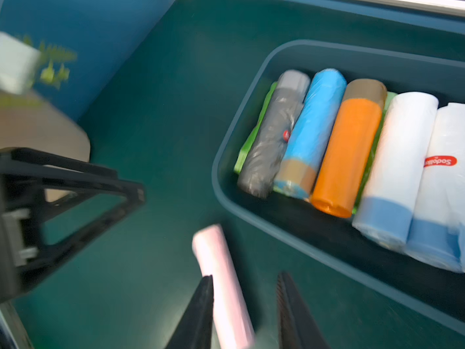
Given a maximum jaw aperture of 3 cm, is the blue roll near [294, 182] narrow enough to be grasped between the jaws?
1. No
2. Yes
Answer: 1
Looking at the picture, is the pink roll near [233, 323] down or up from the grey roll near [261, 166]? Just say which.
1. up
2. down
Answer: 2
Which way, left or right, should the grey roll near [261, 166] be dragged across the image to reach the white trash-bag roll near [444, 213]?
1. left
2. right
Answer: 2
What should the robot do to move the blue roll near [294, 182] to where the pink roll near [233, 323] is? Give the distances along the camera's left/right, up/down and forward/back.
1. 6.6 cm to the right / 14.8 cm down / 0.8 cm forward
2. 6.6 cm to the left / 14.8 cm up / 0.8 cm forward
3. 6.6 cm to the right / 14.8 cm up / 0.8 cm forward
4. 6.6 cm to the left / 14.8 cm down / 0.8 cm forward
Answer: 4
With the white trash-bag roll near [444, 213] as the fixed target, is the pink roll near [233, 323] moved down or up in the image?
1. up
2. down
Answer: 1
